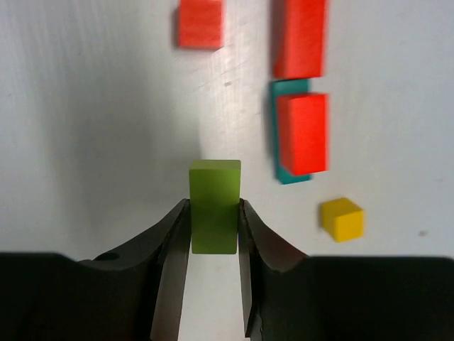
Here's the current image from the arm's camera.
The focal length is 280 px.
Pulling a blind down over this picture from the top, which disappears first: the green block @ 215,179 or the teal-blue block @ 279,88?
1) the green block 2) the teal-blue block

2)

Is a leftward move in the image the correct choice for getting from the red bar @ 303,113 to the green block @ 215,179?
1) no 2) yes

2)

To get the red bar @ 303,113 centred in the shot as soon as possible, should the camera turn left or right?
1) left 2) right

2)

